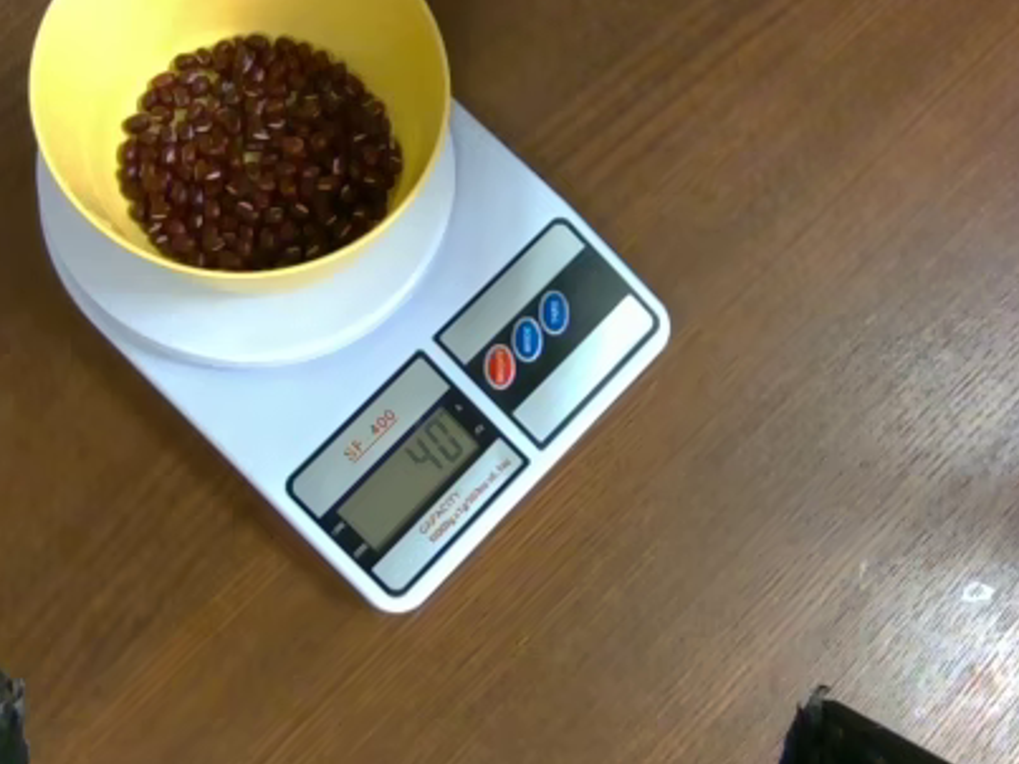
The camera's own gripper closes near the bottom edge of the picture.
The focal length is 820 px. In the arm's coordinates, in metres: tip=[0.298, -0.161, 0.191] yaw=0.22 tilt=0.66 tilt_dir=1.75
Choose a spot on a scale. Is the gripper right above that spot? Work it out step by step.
Scale: at (395, 390)
Where the gripper would land: (390, 653)
Gap right in the image ≈ 0.000 m
Gap up in the image ≈ 0.090 m
Image right, in the arm's axes = (cos(yaw), sin(yaw)) = (cos(0.22), sin(0.22)) = (0.976, 0.218)
Image up, in the arm's axes = (-sin(yaw), cos(yaw)) = (-0.218, 0.976)
Move = gap right × image right + gap up × image up = 0.000 × (0.976, 0.218) + 0.090 × (-0.218, 0.976) = (-0.020, 0.088) m
Goal = tip + move = (0.298, -0.161) + (-0.020, 0.088) = (0.278, -0.073) m
Length of the move = √((-0.020)² + 0.088²) = 0.090 m
Lined up (within 0.02 m)? 0.090 ≥ 0.02, so no
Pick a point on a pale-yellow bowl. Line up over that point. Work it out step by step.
Pale-yellow bowl: at (115, 31)
Where the gripper would land: (390, 653)
Gap right in the image ≈ -0.091 m
Gap up in the image ≈ 0.190 m
Image right, in the arm's axes = (cos(yaw), sin(yaw)) = (cos(0.22), sin(0.22)) = (0.976, 0.218)
Image up, in the arm's axes = (-sin(yaw), cos(yaw)) = (-0.218, 0.976)
Move = gap right × image right + gap up × image up = -0.091 × (0.976, 0.218) + 0.190 × (-0.218, 0.976) = (-0.130, 0.166) m
Goal = tip + move = (0.298, -0.161) + (-0.130, 0.166) = (0.168, 0.005) m
Length of the move = √((-0.130)² + 0.166²) = 0.211 m
Already lined up (within 0.02 m)? 0.211 ≥ 0.02, so no
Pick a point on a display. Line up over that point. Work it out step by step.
Display: at (433, 454)
Where the gripper would land: (390, 653)
Gap right in the image ≈ 0.013 m
Gap up in the image ≈ 0.069 m
Image right, in the arm's axes = (cos(yaw), sin(yaw)) = (cos(0.22), sin(0.22)) = (0.976, 0.218)
Image up, in the arm's axes = (-sin(yaw), cos(yaw)) = (-0.218, 0.976)
Move = gap right × image right + gap up × image up = 0.013 × (0.976, 0.218) + 0.069 × (-0.218, 0.976) = (-0.002, 0.070) m
Goal = tip + move = (0.298, -0.161) + (-0.002, 0.070) = (0.296, -0.091) m
Length of the move = √((-0.002)² + 0.070²) = 0.070 m
Already lined up (within 0.02 m)? 0.070 ≥ 0.02, so no
